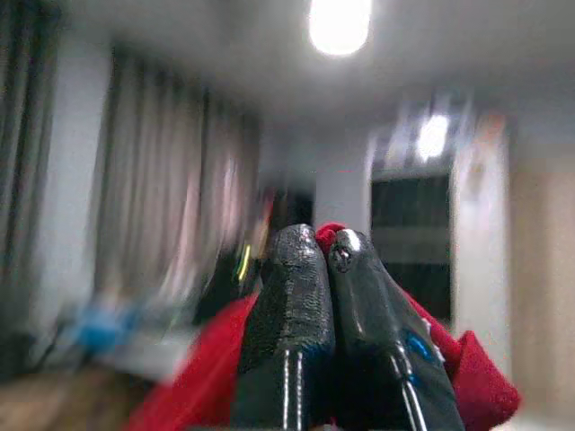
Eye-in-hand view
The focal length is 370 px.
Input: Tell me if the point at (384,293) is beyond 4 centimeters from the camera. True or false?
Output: True
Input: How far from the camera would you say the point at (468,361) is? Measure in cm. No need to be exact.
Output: ~9 centimeters
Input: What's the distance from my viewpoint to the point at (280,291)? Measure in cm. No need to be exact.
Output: ~7 centimeters
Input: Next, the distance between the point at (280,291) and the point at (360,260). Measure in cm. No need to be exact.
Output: ~2 centimeters
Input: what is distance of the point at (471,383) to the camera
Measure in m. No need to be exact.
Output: ~0.09 meters
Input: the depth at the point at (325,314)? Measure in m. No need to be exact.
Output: ~0.06 meters
